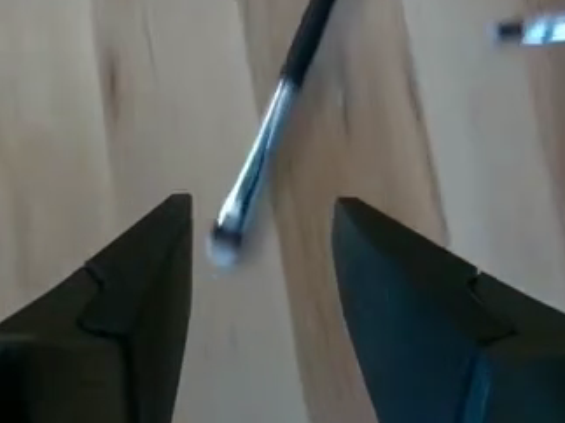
Along the tool axis, the thin dark-handled paintbrush at pixel column 308, row 21 sits beyond the tool tip by 6 centimeters.
In my own camera frame, to point at the thin dark-handled paintbrush at pixel column 308, row 21 I have to go up.
The thin dark-handled paintbrush at pixel column 308, row 21 lies to the gripper's right.
